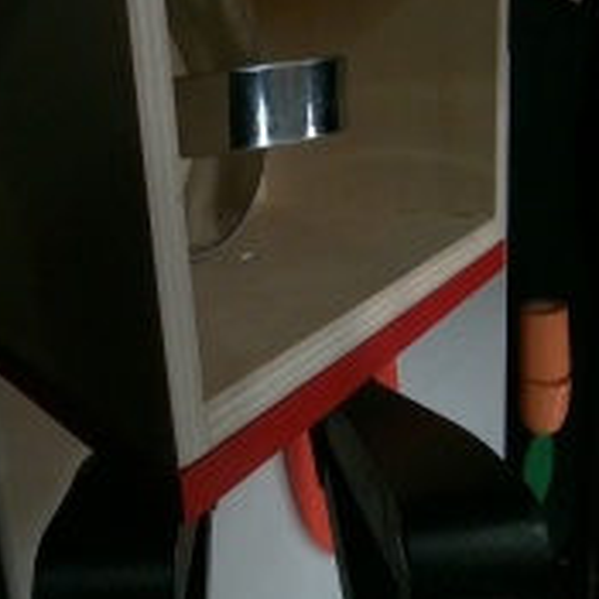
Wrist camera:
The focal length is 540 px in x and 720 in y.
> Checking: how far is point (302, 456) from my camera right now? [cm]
Estimated at 24.1 centimeters.
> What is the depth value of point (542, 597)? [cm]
Approximately 7.5 centimeters.
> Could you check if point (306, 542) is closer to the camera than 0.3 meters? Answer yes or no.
Yes
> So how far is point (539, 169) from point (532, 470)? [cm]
That's roughly 19.8 centimeters.
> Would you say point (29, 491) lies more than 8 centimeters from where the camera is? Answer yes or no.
Yes
